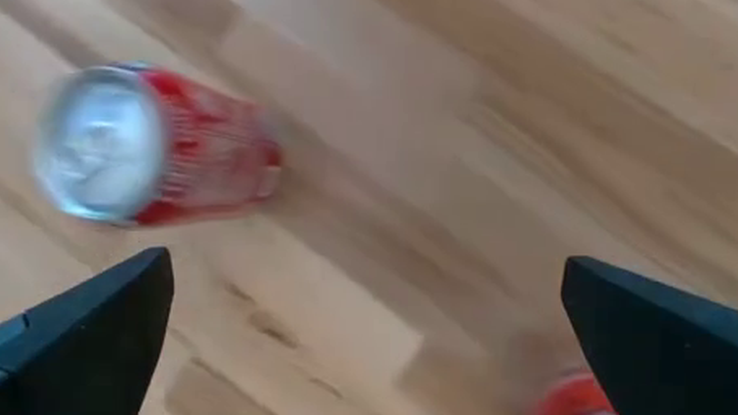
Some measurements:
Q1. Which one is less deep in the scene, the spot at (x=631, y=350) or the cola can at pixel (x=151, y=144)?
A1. The spot at (x=631, y=350).

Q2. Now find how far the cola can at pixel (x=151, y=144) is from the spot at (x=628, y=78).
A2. Approx. 9.1 inches.

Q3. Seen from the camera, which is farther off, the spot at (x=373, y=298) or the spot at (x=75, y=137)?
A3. The spot at (x=373, y=298).

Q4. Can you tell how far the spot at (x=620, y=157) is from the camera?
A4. Approx. 10.9 inches.

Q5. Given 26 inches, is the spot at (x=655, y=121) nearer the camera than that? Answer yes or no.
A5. Yes.

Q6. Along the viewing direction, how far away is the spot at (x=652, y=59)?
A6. Approx. 10.7 inches.

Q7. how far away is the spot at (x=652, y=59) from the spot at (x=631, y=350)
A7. Approx. 8.9 inches.

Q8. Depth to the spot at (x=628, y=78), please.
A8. Approx. 10.8 inches.

